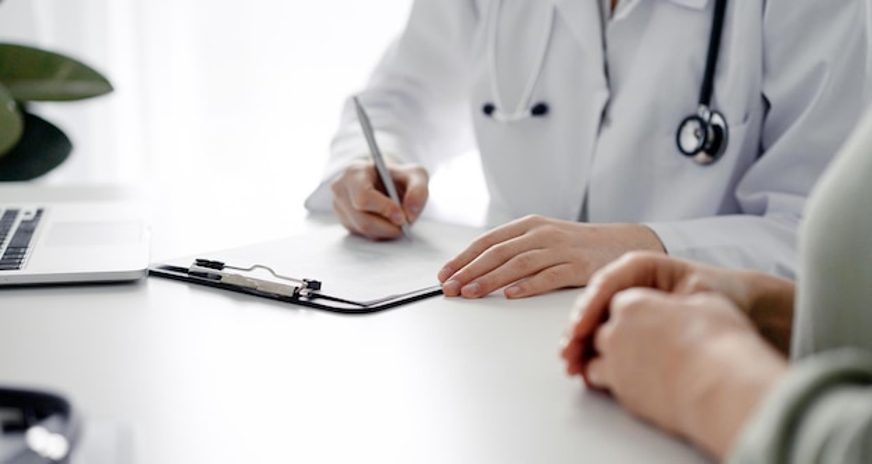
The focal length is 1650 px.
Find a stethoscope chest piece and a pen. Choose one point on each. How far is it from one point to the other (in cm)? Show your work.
Stethoscope chest piece: pixel (704, 135), depth ≈ 148.0 cm
Pen: pixel (379, 160), depth ≈ 150.3 cm
Offset in the image plane ≈ 29.3 cm
Depth offset = 150.3 − 148.0 = 2.3 cm
Total distance = √(offset in the image plane² + depth offset²) = √(29.3² + 2.3²) = 29.4 cm
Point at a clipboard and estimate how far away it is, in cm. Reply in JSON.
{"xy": [330, 269], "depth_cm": 130.5}
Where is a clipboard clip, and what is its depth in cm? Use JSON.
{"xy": [254, 282], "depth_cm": 124.2}
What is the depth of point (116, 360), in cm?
109.6
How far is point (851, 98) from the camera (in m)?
1.400
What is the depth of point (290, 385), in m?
1.050
